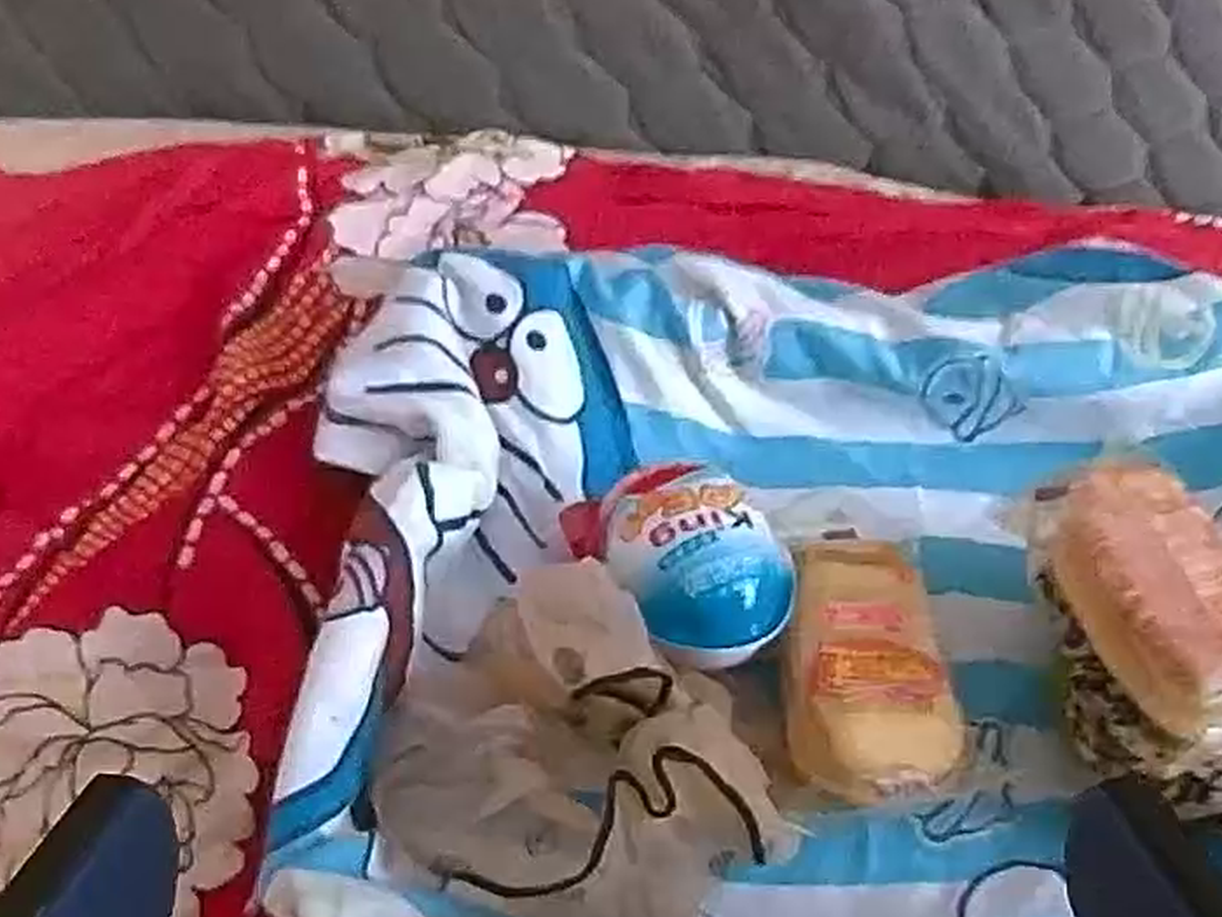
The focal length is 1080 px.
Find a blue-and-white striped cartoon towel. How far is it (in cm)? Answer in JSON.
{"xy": [824, 397], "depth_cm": 35.4}
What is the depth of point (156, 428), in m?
0.323
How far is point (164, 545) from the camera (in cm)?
29.0
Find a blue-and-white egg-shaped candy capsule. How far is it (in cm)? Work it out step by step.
Location: (693, 580)
Edge pixels: (643, 472), (757, 654)
Size in the image = sqrt((757 - 643)^2 + (654 - 472)^2) = 215 px
Actual size ≈ 5.5 cm
Distance from the camera = focal length * actual size / size in the image = 1080 * 5.5 / 215 = 27.6 cm
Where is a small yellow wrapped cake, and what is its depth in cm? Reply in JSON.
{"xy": [868, 694], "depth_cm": 25.3}
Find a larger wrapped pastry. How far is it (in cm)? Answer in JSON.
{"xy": [1165, 615], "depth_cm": 23.2}
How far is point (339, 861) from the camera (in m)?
0.199
